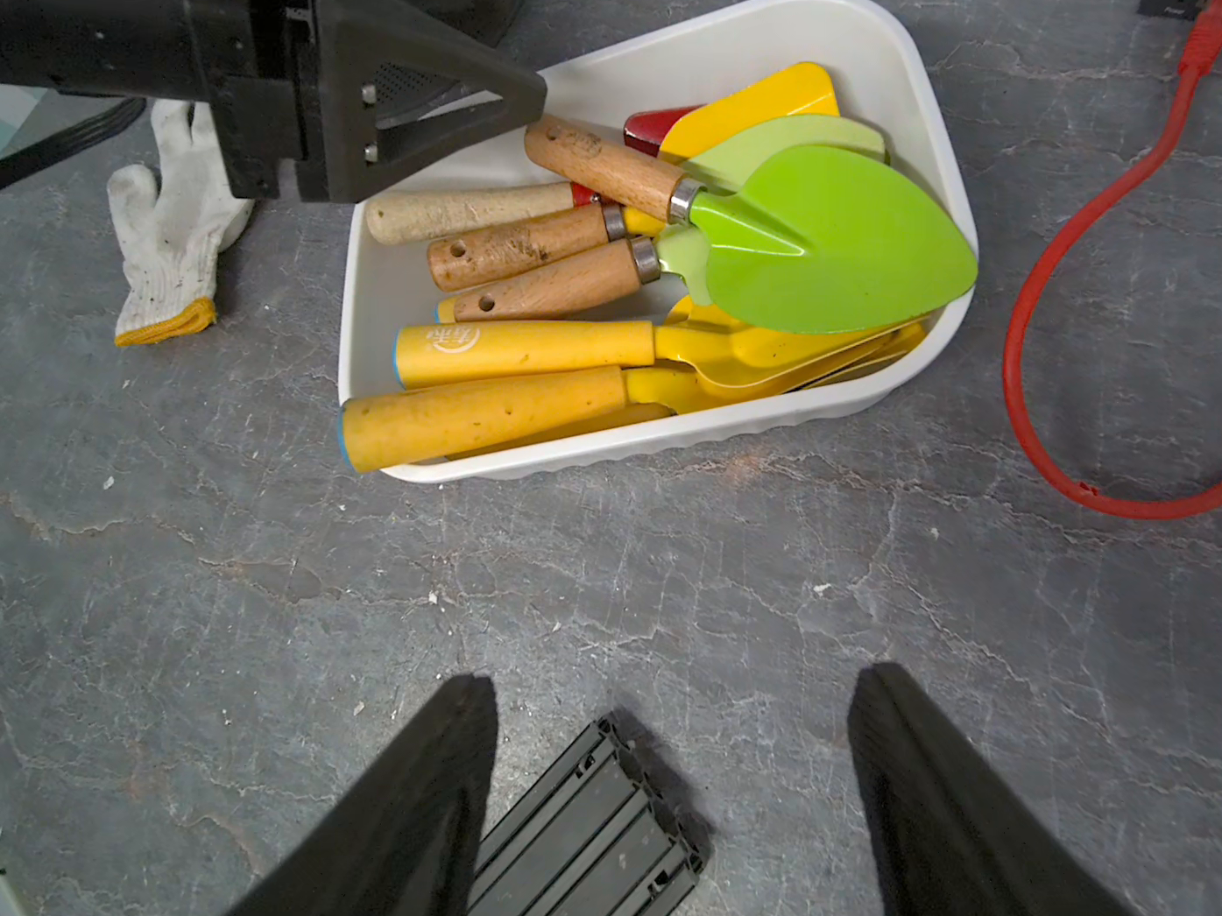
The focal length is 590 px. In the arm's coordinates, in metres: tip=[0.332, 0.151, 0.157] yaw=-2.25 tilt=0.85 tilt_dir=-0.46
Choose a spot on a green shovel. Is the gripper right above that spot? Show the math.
Green shovel: at (827, 249)
Spot straight below the gripper: (767, 663)
Error right in the picture ≈ 0.035 m
Error up in the picture ≈ 0.135 m
Picture right, in the arm's axes = (cos(yaw), sin(yaw)) = (cos(-2.25), sin(-2.25)) = (-0.628, -0.778)
Picture up, in the arm's axes = (-sin(yaw), cos(yaw)) = (0.778, -0.628)
Move = error right × picture right + error up × picture up = 0.035 × (-0.628, -0.778) + 0.135 × (0.778, -0.628) = (0.083, -0.112) m
Target = tip + move = (0.332, 0.151) + (0.083, -0.112) = (0.415, 0.039) m
Length of the move = √(0.083² + (-0.112)²) = 0.139 m
Lined up (within 0.02 m)? 0.139 ≥ 0.02, so no
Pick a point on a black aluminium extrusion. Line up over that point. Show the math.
Black aluminium extrusion: at (599, 831)
Spot straight below the gripper: (767, 663)
Error right in the picture ≈ -0.060 m
Error up in the picture ≈ -0.053 m
Picture right, in the arm's axes = (cos(yaw), sin(yaw)) = (cos(-2.25), sin(-2.25)) = (-0.628, -0.778)
Picture up, in the arm's axes = (-sin(yaw), cos(yaw)) = (0.778, -0.628)
Move = error right × picture right + error up × picture up = -0.060 × (-0.628, -0.778) + (-0.053) × (0.778, -0.628) = (-0.004, 0.080) m
Target = tip + move = (0.332, 0.151) + (-0.004, 0.080) = (0.328, 0.231) m
Length of the move = √((-0.004)² + 0.080²) = 0.080 m
Already lined up (within 0.02 m)? 0.080 ≥ 0.02, so no
